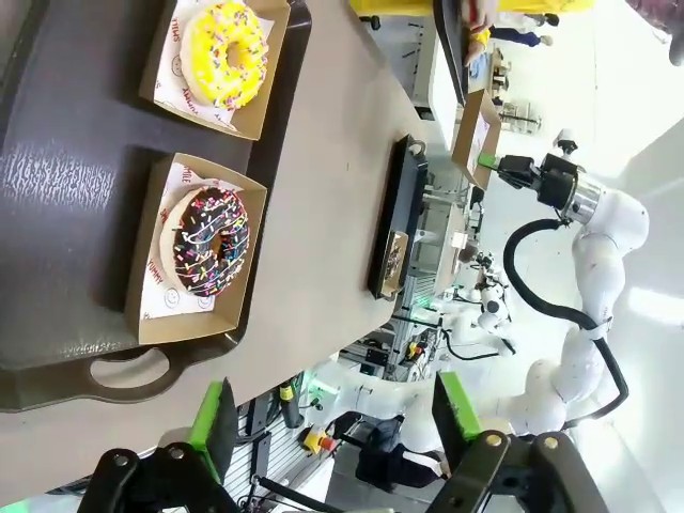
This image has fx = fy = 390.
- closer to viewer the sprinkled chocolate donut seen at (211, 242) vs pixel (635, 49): the sprinkled chocolate donut seen at (211, 242)
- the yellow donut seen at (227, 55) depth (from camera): 278 mm
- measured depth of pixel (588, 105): 3699 mm
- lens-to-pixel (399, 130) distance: 829 mm
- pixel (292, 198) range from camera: 484 mm
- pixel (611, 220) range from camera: 551 mm
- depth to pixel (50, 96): 175 mm
